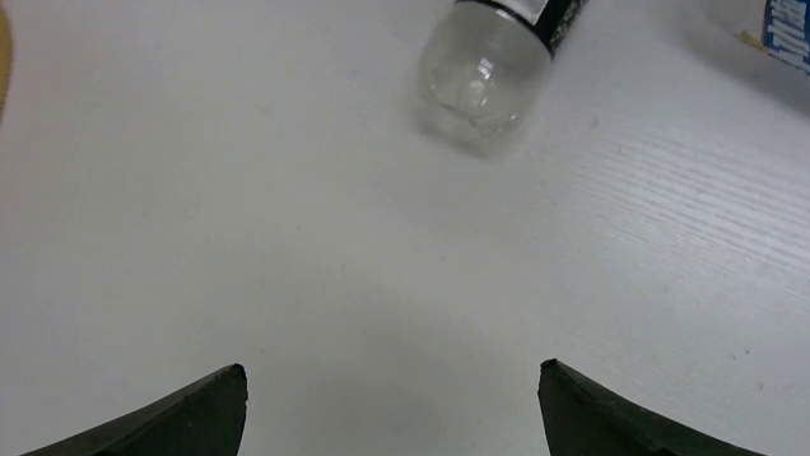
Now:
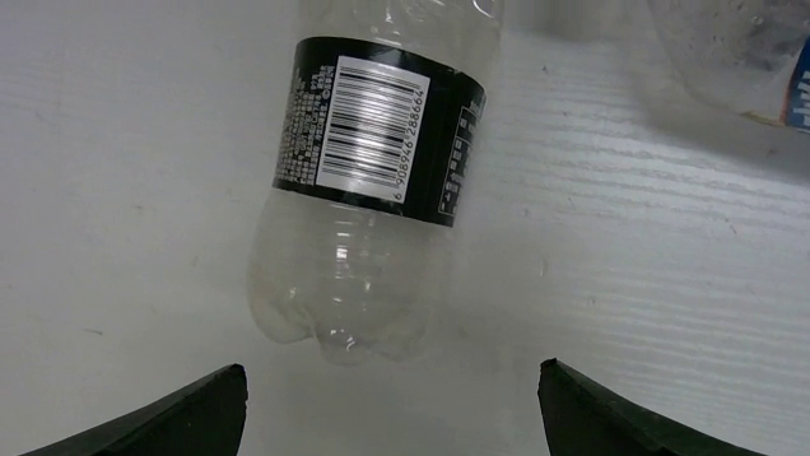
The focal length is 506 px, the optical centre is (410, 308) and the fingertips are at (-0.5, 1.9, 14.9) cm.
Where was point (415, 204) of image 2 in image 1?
[540, 28]
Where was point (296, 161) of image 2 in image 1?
out of view
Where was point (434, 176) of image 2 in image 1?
[555, 17]
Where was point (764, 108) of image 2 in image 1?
[753, 26]
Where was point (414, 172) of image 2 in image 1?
[546, 9]
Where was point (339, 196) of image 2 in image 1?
[501, 8]
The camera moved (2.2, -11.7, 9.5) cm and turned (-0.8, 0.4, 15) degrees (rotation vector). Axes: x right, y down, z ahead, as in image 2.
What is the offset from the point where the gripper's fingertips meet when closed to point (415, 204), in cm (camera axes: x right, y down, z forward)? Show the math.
Same point in image 1: (540, 28)
Lens distortion: small
With the camera's turn undone = (540, 28) rotated by (0.8, -0.4, -15) degrees = (459, -5)
Disparity in y = -5 - 204 = -209 px
Pixels from centre = -5 - 308 = -313 px
Depth = (focal length × move down - pixels from centre × move ahead) / disparity = (506 × (-11.7) - (-313) × 9.5) / (-209) = (-5920.2 - (-2973.5)) / (-209) = -2946.7 / (-209) = 14.1 cm
Right of the camera = (x - centre x) × depth / focal length = (415 - 410) × 14.1 / 506 = 0.1 cm
Down from the camera = (y - centre y) × depth / focal length = (204 - 308) × 14.1 / 506 = -2.9 cm
From the fingertips = (right, down, depth) - fingertips = (0.1, -2.9, 14.1) - (-0.5, 1.9, 14.9) = (0.6, -4.8, -0.8) cm
Between the fingers? no
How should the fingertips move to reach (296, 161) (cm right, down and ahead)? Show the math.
Same point in image 1: out of view, so can't triangulate
Depth ≈ 13.7 cm
Right of the camera = (x - centre x) × depth / focal length = (296 - 410) × 13.7 / 506 = -3.1 cm
Down from the camera = (y - centre y) × depth / focal length = (161 - 308) × 13.7 / 506 = -4.0 cm
From the fingertips = (right, down, depth) - fingertips = (-3.1, -4.0, 13.7) - (-0.5, 1.9, 14.9) = (-2.6, -5.9, -1.2) cm
Between the fingers? no
